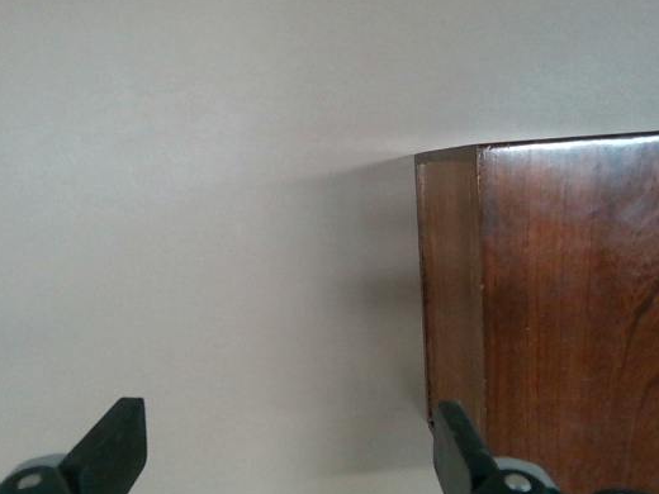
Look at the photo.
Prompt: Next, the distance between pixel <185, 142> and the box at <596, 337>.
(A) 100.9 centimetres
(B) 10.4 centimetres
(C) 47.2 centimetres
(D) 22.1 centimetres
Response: C

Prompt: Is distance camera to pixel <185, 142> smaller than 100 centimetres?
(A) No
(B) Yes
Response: B

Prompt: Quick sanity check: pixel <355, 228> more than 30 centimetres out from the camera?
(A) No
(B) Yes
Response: B

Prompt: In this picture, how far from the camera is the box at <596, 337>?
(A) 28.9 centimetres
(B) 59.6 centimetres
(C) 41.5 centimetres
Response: C

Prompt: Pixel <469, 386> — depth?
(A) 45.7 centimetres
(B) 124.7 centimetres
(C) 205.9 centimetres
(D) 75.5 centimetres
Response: A

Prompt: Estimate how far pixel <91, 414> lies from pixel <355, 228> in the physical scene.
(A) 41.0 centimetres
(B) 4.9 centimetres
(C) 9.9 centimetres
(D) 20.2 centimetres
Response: A

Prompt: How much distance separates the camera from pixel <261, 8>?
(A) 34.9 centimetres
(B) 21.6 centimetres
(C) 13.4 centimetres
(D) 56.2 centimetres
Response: D

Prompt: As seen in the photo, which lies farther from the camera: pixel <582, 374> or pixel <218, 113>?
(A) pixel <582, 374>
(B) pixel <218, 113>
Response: B

